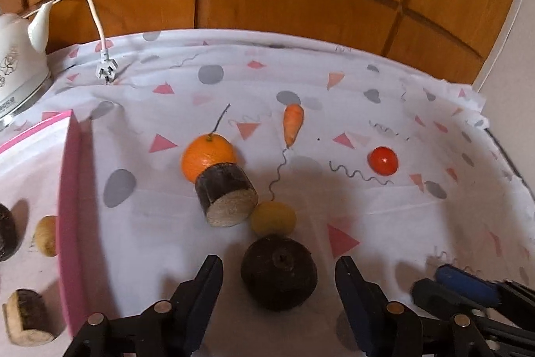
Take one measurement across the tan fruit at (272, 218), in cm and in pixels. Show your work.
True span: about 3.0 cm
Edges: (250, 219), (296, 217)
Span in the image = sqrt((296 - 250)^2 + (219 - 217)^2) = 46 px
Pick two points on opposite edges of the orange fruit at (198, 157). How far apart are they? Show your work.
True span: about 3.8 cm
Edges: (181, 166), (230, 143)
Span in the image = sqrt((230 - 181)^2 + (166 - 143)^2) = 54 px
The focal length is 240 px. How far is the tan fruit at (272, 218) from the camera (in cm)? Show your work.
Distance = focal length * true span / span in the image = 240 * 3.0 / 46 = 15.7 cm
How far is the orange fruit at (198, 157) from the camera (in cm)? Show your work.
Distance = focal length * true span / span in the image = 240 * 3.8 / 54 = 16.9 cm
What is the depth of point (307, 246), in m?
0.162
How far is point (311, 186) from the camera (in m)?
0.200
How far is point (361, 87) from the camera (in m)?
0.317
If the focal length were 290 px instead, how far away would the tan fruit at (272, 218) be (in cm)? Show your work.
Distance = focal length * true span / span in the image = 290 * 3.0 / 46 = 18.9 cm
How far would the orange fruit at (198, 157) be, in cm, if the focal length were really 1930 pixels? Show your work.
Distance = focal length * true span / span in the image = 1930 * 3.8 / 54 = 135.8 cm
